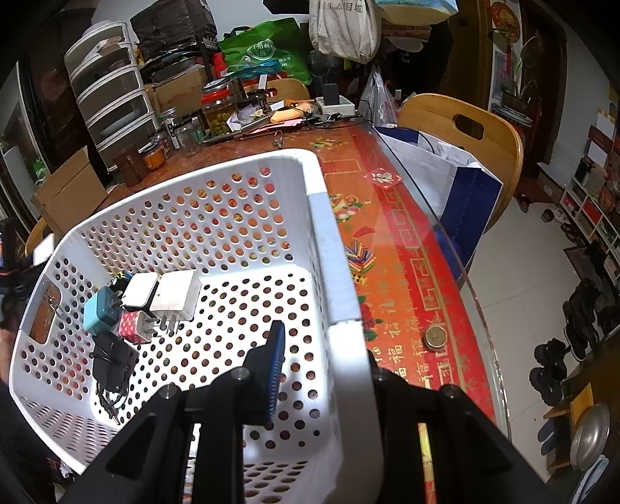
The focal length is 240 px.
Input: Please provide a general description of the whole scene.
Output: The scene shows a cluttered indoor room with a table covered in a red, patterned cloth. A white perforated basket containing several plugs and adapters stands in the foreground, with black gripper parts visible at the lower edge. Jars, boxes and bags crowd the far side, while shoes and a rack are seen on the right.
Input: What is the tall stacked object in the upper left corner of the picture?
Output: A stack of plastic drawers
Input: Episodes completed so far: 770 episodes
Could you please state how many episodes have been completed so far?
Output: A total of 770 episodes have been completed so far.
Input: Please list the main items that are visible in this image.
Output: A perforated white basket holding plugs and adapters, a table with a red patterned cover, jars, cardboard boxes, bags, wooden chairs, stacked drawers and shoes are visible.
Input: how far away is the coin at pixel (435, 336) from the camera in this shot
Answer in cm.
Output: 18.5
